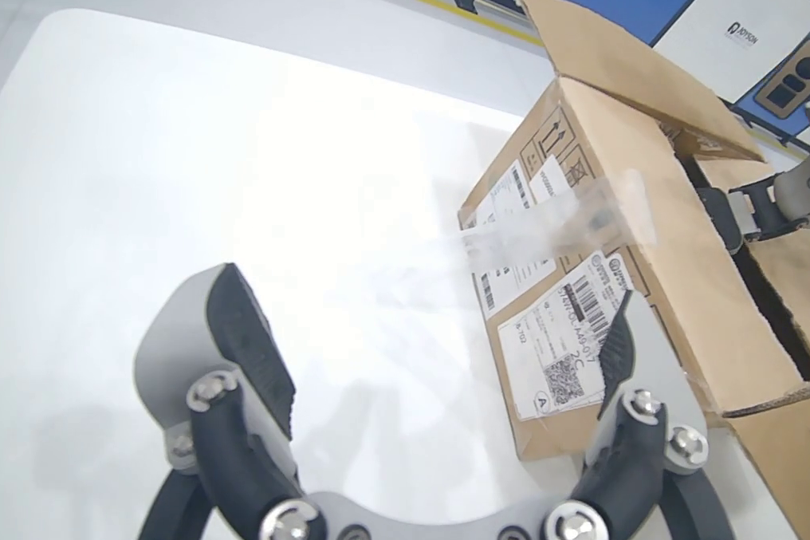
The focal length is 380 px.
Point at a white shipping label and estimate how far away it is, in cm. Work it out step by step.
Position in the image: (550, 344)
Endpoints: (558, 282), (588, 404)
Span in the image = √((588 - 558)² + (404 - 282)²) = 126 px
Real span ≈ 7.7 cm
Depth = focal length × real span / span in the image = 380 × 7.7 / 126 = 23.2 cm
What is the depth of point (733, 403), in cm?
16.3
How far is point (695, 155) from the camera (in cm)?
35.5
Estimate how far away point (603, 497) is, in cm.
6.4
